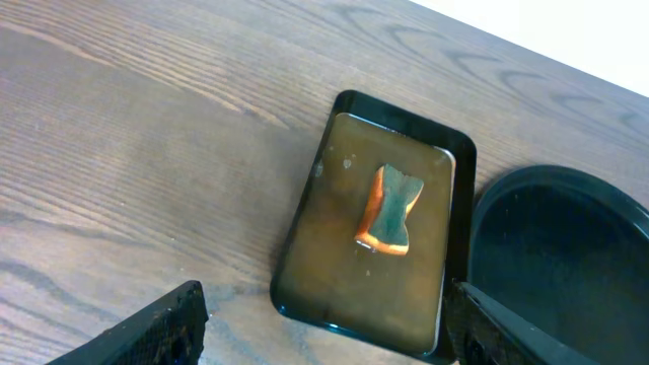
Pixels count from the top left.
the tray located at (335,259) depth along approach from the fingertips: 0.206 metres
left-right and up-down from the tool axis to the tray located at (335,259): 0.009 metres right; 0.153 metres down
